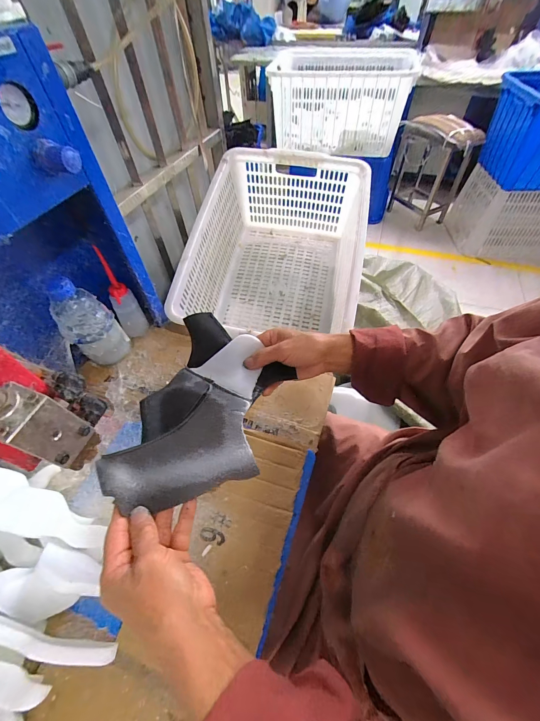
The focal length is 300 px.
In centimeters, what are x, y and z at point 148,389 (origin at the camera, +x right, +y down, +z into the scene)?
(-22.9, 5.4, 56.6)

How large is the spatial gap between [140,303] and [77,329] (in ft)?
0.440

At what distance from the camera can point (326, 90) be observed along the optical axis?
159.0 centimetres

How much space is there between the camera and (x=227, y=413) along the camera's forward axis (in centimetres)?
36.8

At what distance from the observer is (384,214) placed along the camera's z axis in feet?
6.860

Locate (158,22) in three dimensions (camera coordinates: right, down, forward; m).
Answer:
(-0.219, -0.664, 0.593)

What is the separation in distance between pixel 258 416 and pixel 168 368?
0.206m

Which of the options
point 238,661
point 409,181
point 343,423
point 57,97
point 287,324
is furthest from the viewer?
point 409,181

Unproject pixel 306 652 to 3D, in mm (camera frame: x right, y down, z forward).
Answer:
(47, 382, 394)

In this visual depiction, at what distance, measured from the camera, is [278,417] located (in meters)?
0.524

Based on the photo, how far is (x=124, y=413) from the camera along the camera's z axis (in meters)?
0.541

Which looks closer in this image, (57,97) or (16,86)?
(16,86)

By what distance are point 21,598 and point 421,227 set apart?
7.300ft

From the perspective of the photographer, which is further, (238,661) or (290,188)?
(290,188)

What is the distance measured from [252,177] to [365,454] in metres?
0.813

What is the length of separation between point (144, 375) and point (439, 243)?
193.1 centimetres

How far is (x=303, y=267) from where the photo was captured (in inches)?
37.50

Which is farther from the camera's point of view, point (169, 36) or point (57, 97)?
point (169, 36)

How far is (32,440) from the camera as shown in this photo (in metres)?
0.199

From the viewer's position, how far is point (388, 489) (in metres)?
0.369

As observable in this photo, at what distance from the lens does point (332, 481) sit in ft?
1.741

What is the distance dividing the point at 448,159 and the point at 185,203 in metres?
1.597

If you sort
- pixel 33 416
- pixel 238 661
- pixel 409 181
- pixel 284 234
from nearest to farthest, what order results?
pixel 33 416
pixel 238 661
pixel 284 234
pixel 409 181
